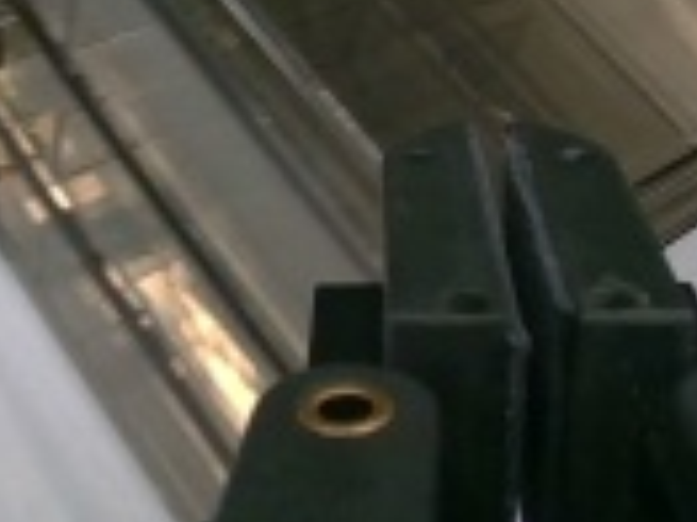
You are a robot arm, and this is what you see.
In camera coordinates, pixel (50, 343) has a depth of 9.0 in.
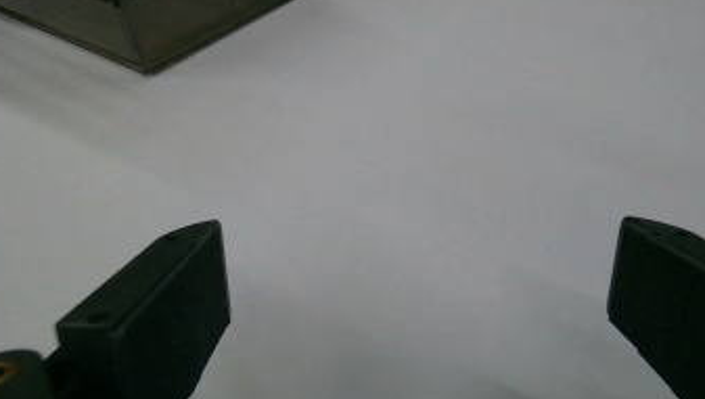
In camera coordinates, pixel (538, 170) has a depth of 6.7 in.
